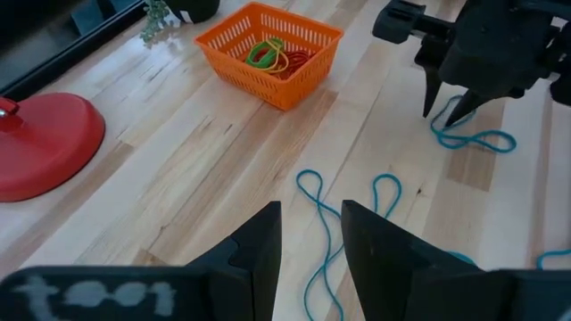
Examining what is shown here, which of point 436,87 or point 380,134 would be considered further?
point 380,134

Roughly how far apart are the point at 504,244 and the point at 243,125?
0.277 metres

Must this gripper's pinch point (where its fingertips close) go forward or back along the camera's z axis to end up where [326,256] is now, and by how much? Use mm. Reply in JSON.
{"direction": "forward", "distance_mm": 134}

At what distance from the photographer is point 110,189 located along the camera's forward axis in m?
0.305

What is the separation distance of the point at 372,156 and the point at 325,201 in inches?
2.82

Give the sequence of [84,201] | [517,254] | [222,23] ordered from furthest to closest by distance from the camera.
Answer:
[222,23] → [84,201] → [517,254]

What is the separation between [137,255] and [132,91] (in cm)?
24.3

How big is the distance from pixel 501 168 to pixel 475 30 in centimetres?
14.9

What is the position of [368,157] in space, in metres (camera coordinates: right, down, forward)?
(0.083, -0.006, 0.298)

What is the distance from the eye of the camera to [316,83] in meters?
0.357

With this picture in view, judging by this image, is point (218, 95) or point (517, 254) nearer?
point (517, 254)

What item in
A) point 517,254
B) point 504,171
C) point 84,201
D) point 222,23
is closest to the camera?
point 517,254

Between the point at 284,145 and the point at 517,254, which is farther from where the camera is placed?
the point at 284,145

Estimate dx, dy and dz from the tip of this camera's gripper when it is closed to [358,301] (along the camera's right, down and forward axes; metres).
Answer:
(0.044, 0.088, 0.112)

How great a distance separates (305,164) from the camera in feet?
0.983

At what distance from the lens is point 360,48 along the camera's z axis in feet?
1.333

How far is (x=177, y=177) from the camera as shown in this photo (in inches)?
12.01

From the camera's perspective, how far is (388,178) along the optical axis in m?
0.281

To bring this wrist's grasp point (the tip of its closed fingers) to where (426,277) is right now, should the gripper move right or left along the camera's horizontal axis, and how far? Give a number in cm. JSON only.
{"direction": "right", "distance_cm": 1.7}

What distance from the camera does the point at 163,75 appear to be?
1.356 feet

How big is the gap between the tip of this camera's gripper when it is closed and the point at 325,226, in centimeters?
15.6

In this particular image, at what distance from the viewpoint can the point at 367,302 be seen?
0.082 meters

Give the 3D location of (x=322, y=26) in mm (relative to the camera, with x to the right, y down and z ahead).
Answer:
(42, -164, 344)

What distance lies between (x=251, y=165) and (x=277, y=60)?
0.156 m

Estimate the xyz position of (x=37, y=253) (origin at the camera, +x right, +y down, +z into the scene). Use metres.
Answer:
(-0.236, 0.085, 0.270)

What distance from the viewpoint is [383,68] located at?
377 millimetres

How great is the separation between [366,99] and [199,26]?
1.051 feet
